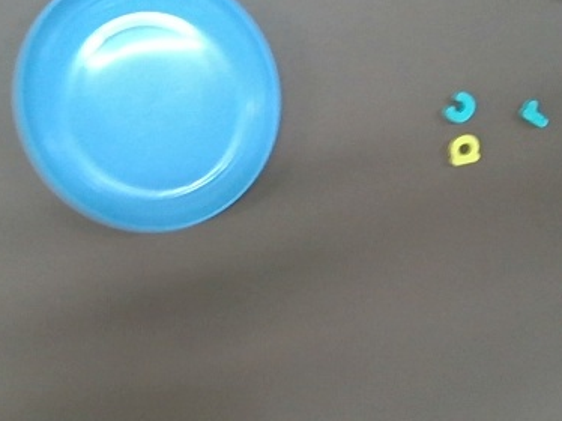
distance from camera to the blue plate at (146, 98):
46 centimetres.
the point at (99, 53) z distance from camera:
45 centimetres.
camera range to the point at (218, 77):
47 centimetres.
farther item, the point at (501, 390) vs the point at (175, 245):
The point at (501, 390).
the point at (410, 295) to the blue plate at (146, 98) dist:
29 centimetres.
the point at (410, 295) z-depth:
54 centimetres.
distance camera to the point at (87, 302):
49 centimetres.
